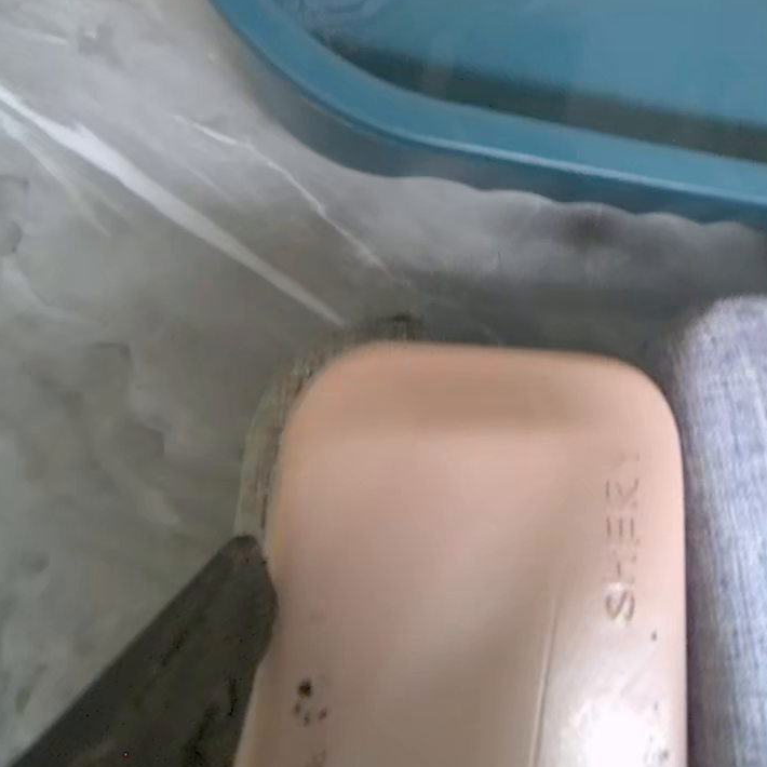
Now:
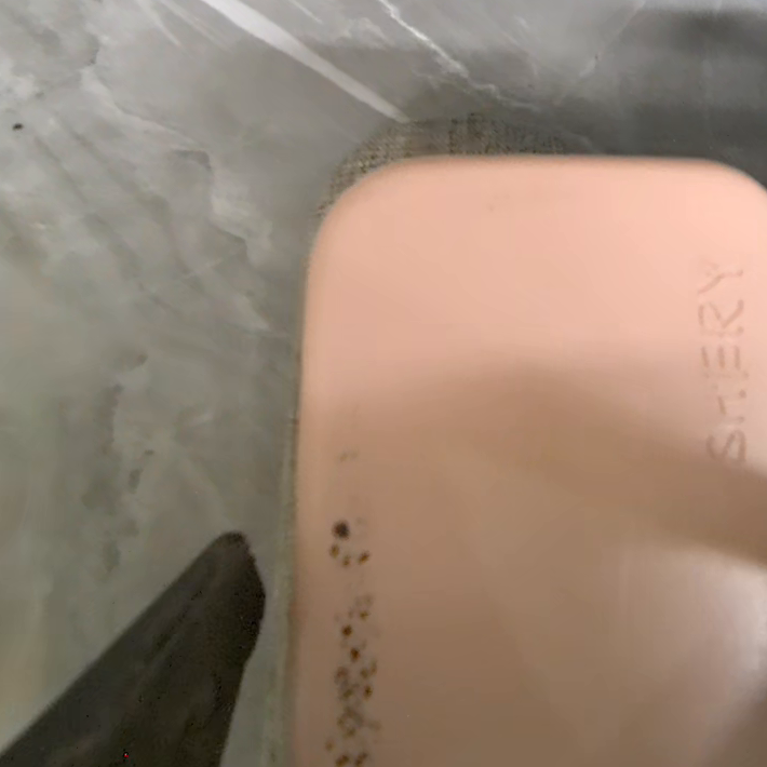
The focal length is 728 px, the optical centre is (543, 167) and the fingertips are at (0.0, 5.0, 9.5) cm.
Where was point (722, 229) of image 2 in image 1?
[625, 418]
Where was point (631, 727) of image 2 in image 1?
out of view
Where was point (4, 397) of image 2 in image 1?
out of view
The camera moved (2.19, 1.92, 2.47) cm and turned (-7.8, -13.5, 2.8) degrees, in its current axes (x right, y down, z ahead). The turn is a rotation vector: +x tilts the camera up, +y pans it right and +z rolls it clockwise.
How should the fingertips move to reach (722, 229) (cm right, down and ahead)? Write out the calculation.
Same point in image 1: (625, 418)
Lens distortion: small, but non-square pixels can throw off triangulation
Depth by eye ≈ 9.0 cm
Right of the camera = (x - centre x) × depth / focal length = (722 - 543) × 9.0 / 728 = 2.2 cm
Down from the camera = (y - centre y) × depth / focal length = (229 - 167) × 9.0 / 728 = 0.8 cm
Offset = (right, down, depth) - fingertips = (2.2, 0.8, 9.0) - (0.0, 5.0, 9.5) = (2.2, -4.2, -0.5) cm
Would the fingertips close on that exact spot? no
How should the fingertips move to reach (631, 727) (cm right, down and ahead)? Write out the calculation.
Same point in image 1: out of view, so can't triangulate
Depth by eye ≈ 7.8 cm
Right of the camera ≈ 0.9 cm
Down from the camera ≈ 5.6 cm
Offset = (right, down, depth) - fingertips = (0.9, 5.6, 7.8) - (0.0, 5.0, 9.5) = (0.9, 0.6, -1.7) cm
Would the fingertips close on that exact spot? yes
